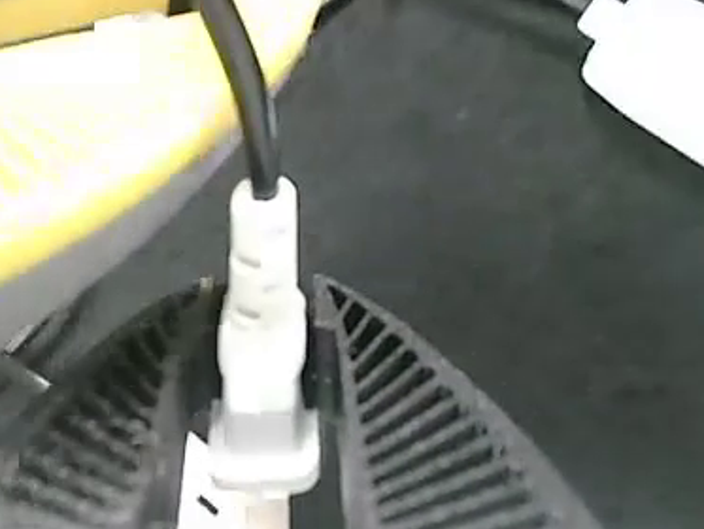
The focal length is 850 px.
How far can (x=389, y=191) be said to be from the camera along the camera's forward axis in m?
0.233

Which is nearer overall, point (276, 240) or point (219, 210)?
point (276, 240)

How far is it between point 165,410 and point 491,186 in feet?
0.490

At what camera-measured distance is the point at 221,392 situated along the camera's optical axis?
121 mm

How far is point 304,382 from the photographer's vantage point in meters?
0.121

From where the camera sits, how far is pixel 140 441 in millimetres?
95

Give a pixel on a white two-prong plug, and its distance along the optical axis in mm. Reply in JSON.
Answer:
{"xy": [259, 418], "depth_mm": 116}

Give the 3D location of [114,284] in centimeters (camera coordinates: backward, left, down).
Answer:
(-23.4, 6.5, 0.5)

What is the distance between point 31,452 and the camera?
92 millimetres

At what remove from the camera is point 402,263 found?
0.749 ft

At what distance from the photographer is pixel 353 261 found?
230mm

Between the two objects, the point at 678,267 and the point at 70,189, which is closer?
the point at 70,189

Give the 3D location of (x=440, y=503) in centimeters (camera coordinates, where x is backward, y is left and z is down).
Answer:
(-9.0, -0.9, 2.4)

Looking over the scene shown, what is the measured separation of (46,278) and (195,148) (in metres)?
0.021

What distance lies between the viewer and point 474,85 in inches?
9.39

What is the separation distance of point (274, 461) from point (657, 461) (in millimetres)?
127

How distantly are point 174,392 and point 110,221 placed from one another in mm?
27

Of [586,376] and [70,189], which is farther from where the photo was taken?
[586,376]
